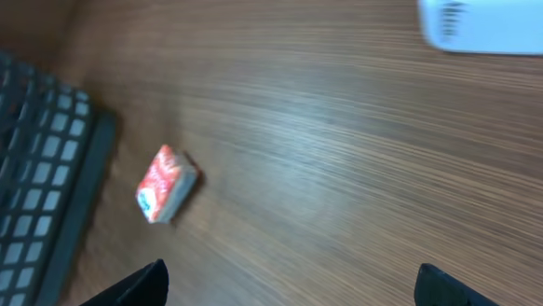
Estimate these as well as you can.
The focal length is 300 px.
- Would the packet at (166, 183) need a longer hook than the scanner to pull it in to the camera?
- Yes.
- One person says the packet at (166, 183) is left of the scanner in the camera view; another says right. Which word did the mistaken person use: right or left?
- Right.
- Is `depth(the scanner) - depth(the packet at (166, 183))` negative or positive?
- Negative.
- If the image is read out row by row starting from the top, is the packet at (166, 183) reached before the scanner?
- No.
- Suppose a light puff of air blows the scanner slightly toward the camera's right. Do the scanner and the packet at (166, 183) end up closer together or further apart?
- Further apart.
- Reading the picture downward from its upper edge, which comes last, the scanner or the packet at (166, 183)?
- The packet.
